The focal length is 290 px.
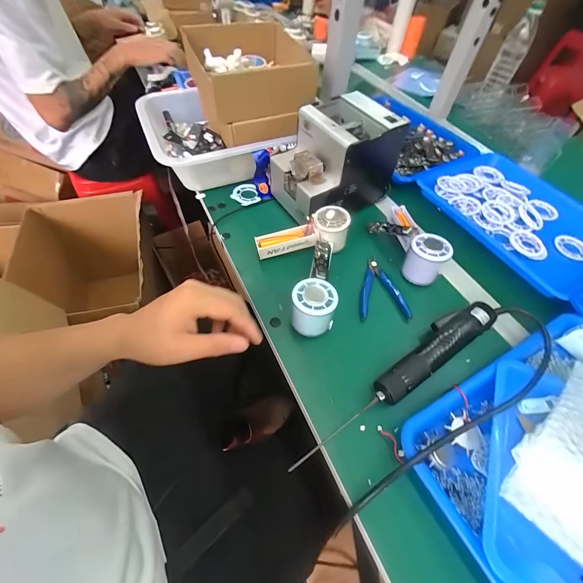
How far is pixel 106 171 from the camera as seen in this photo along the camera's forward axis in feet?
3.292

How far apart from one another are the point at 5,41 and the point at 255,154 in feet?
2.278

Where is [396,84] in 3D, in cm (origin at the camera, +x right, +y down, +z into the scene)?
(33.5, -66.2, 91.6)

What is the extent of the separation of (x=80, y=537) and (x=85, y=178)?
111.0 cm

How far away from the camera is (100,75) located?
0.759 m

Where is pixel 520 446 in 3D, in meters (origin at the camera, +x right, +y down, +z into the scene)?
(0.246, 0.166, 0.308)

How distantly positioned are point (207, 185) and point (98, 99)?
1.950 feet

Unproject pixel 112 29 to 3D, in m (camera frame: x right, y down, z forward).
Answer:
(-0.584, -0.856, 0.935)

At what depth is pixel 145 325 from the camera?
0.282 metres

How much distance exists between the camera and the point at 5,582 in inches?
7.38

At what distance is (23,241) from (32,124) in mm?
444

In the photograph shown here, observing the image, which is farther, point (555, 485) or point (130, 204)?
point (130, 204)

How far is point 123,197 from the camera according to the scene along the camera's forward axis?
1045 millimetres

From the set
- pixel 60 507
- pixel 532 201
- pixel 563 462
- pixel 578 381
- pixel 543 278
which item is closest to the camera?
pixel 60 507

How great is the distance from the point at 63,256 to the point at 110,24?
0.818 metres

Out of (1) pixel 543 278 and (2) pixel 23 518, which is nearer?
(2) pixel 23 518

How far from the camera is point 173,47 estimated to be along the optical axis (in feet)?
2.595

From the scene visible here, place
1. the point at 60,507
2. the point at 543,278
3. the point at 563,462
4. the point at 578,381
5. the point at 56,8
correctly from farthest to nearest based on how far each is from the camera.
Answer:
1. the point at 56,8
2. the point at 543,278
3. the point at 578,381
4. the point at 563,462
5. the point at 60,507

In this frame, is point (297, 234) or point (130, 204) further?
point (130, 204)

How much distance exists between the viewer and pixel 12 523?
0.207 metres

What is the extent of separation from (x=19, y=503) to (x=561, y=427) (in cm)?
49.4

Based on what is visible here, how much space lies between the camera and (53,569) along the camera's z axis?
22.0 centimetres

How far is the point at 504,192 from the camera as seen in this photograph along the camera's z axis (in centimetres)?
58.3
